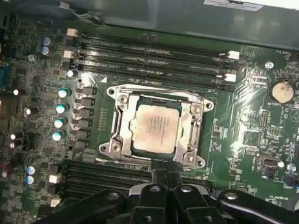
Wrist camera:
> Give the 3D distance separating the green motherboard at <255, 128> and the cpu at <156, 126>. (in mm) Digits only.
98
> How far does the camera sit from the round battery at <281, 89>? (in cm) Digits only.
24.3
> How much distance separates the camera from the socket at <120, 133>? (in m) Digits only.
0.246
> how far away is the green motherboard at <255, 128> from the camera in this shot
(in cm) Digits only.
24.9
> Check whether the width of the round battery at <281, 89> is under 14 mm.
no
